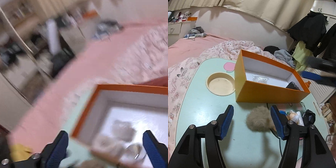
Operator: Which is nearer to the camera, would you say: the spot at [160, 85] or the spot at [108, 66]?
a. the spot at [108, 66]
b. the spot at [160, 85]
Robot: b.
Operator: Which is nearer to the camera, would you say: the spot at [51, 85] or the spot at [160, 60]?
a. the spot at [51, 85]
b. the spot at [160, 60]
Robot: b.
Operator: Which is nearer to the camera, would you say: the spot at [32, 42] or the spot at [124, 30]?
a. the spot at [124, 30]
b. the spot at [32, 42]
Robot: a.
